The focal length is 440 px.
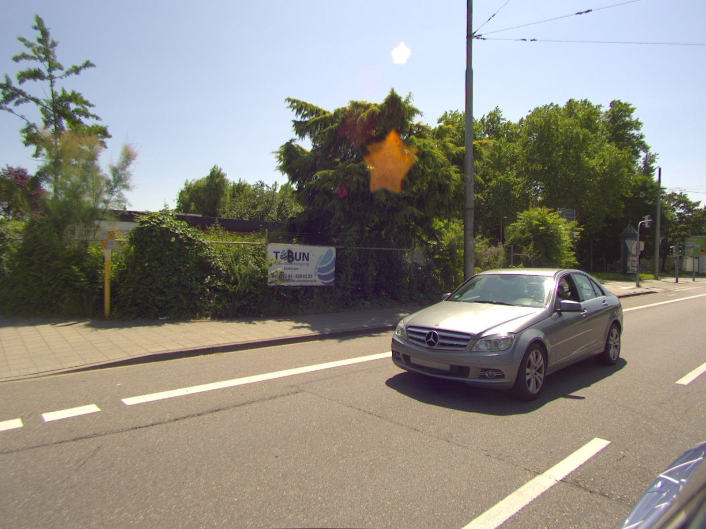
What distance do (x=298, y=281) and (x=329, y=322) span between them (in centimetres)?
156

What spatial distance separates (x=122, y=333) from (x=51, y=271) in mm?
3385

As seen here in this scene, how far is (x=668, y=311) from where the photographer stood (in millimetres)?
14875

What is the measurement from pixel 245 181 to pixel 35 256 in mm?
39639

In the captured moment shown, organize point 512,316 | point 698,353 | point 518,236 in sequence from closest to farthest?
point 512,316
point 698,353
point 518,236

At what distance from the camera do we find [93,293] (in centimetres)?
963

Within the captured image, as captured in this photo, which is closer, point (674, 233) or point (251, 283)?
point (251, 283)

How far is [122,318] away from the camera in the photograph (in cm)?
952

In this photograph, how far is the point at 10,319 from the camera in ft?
29.9

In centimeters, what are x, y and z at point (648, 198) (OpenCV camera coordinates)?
(4155, -902, 6492)

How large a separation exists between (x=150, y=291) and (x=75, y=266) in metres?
1.87

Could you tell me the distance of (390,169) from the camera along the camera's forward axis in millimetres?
12382

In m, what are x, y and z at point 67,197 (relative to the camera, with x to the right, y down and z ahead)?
(-6.70, -1.52, 9.80)

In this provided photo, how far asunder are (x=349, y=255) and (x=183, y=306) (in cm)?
455

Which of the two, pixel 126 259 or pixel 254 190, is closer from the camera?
pixel 126 259

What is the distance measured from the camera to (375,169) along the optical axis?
40.8 ft

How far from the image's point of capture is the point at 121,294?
964 cm

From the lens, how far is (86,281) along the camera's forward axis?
9654 millimetres

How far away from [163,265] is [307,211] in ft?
16.7

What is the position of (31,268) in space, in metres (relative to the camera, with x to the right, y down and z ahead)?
(-7.50, 0.10, 9.71)

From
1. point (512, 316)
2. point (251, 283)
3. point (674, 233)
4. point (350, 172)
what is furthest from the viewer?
point (674, 233)

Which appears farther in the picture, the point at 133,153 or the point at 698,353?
the point at 133,153

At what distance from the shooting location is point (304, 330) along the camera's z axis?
907 cm
